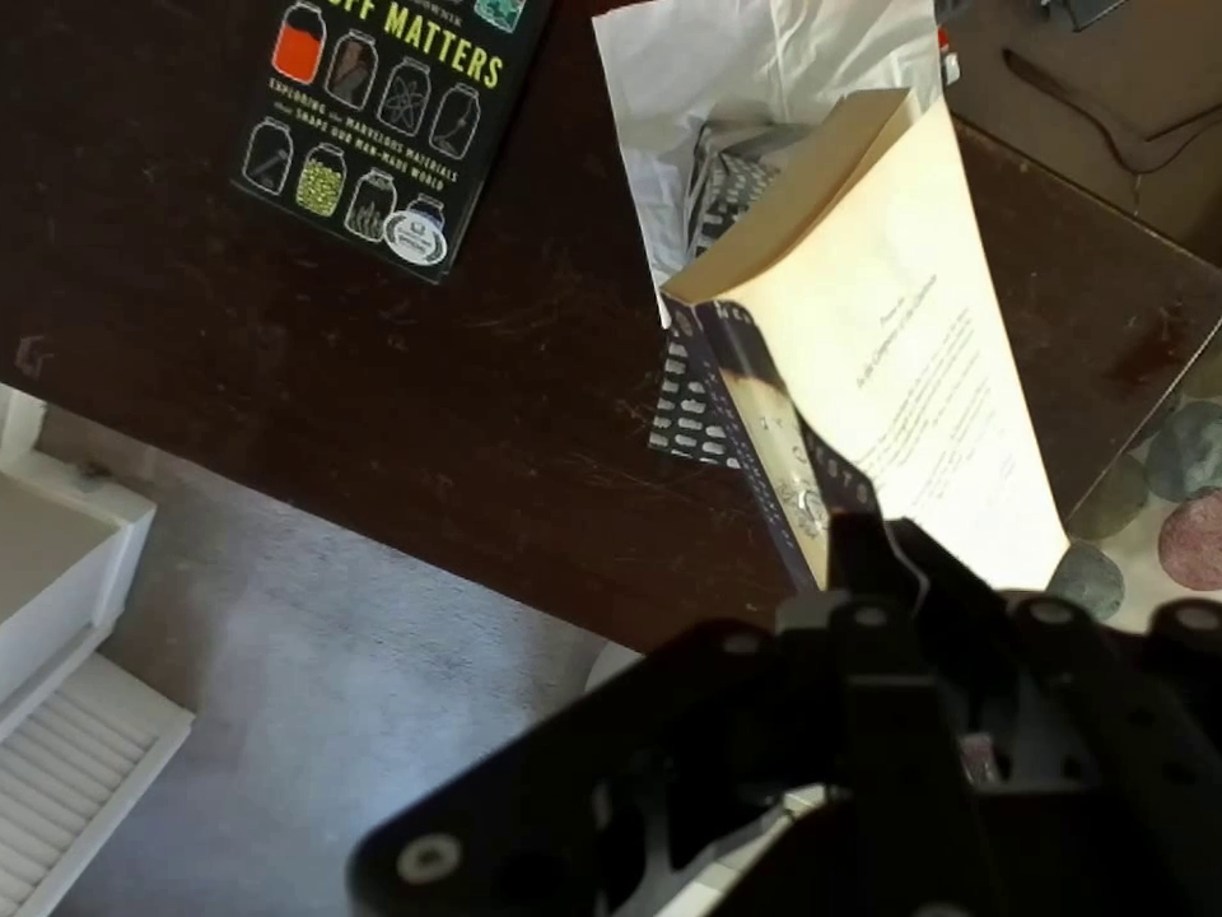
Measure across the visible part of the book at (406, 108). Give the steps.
Physical size ≈ 14.8 cm
Edge pixels: (268, 56), (497, 142)
Size in the image = √((497 - 268)² + (142 - 56)²) = 245 px
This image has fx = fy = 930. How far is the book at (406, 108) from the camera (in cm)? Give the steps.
Depth = focal length × physical size / size in the image = 930 × 14.8 / 245 = 56.2 cm
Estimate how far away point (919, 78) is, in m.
0.593
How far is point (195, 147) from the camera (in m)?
0.626
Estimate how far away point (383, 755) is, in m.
2.050
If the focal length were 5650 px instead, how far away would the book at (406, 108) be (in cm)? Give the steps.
Depth = focal length × physical size / size in the image = 5650 × 14.8 / 245 = 341.3 cm
